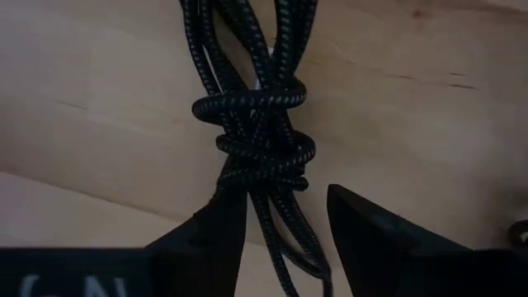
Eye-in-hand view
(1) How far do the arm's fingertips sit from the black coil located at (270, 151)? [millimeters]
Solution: The Euclidean distance from the gripper fingertips to the black coil located at (270, 151) is 21mm.
